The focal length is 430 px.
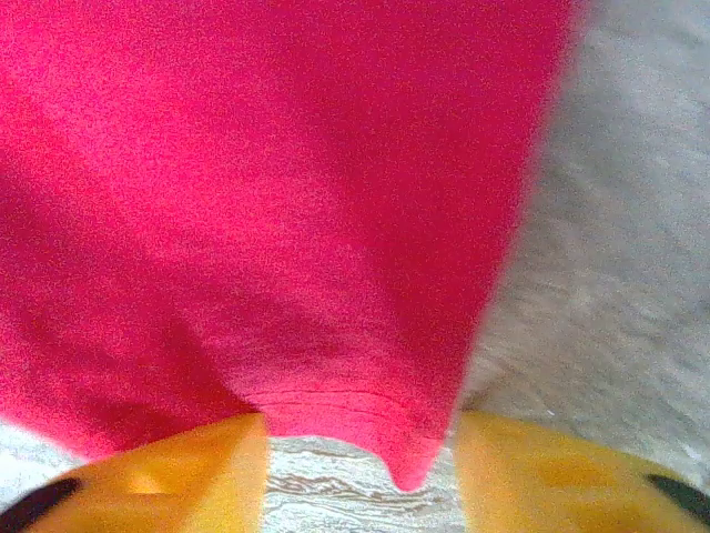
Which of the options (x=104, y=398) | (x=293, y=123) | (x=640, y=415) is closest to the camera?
(x=293, y=123)

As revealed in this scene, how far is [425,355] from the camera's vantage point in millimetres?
78

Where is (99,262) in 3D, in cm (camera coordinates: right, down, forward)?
(-4.8, -0.1, 8.0)

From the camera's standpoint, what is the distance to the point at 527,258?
6.3 centimetres

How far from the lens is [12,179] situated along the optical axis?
7.0 centimetres

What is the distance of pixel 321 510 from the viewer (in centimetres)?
13.1

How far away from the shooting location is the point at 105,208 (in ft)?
0.23

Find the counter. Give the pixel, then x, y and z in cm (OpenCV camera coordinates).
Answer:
[621,278], at (3.8, 0.2, 6.2)

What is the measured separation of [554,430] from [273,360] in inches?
2.28

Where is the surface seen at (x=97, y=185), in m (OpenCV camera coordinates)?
(-0.042, -0.013, 0.069)

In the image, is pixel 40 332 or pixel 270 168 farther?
pixel 40 332

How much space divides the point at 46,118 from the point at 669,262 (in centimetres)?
9.1

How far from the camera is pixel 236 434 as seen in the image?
0.259 ft

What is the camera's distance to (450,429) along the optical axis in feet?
0.30

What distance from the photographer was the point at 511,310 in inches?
2.75

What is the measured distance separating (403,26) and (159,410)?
0.325ft

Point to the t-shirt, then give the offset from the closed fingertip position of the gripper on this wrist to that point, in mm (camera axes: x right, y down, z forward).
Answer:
(277, 200), offset (-13, -45, -30)

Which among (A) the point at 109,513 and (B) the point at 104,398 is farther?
(B) the point at 104,398

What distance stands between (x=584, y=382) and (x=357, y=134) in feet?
0.19
